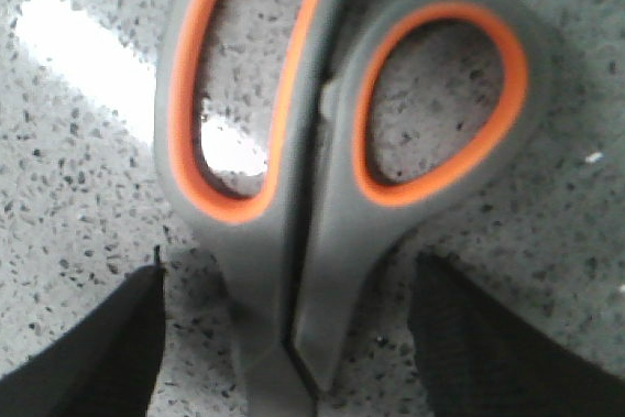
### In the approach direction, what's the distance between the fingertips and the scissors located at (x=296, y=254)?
0.006 m

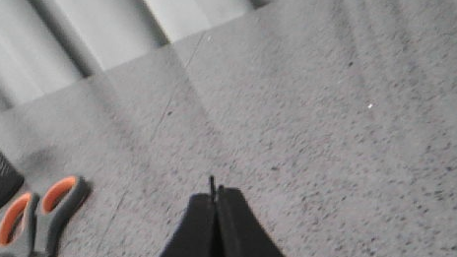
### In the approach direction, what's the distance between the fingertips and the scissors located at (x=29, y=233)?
0.200 m

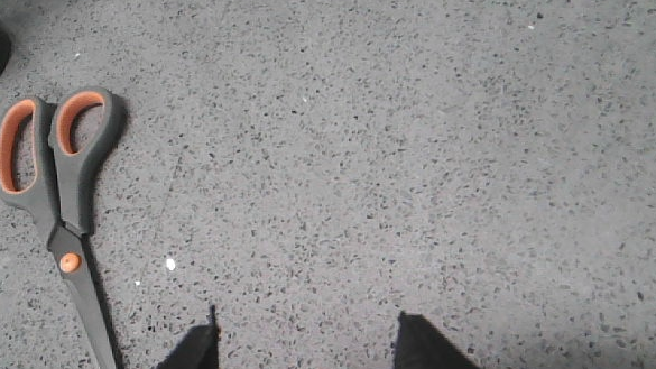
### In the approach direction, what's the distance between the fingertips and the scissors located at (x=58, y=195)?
0.184 m

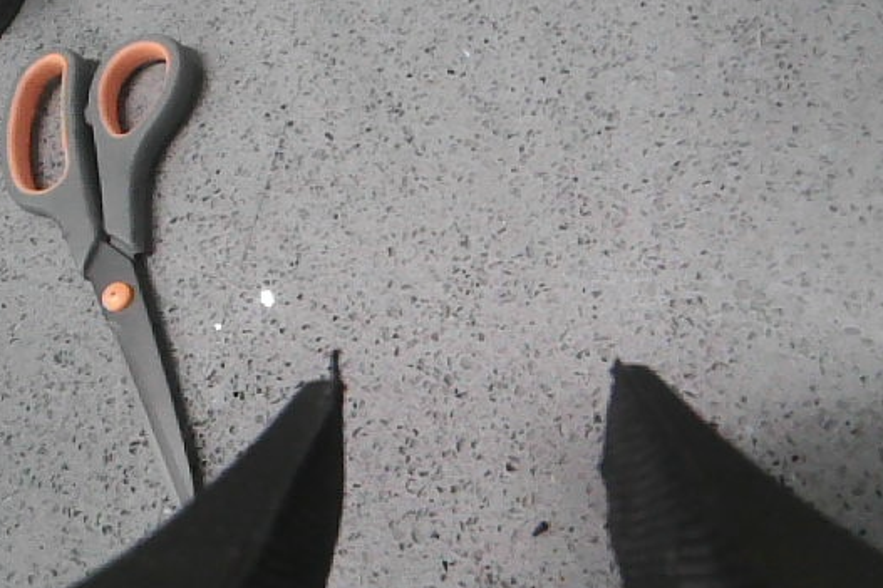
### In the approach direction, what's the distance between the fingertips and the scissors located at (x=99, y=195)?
0.183 m

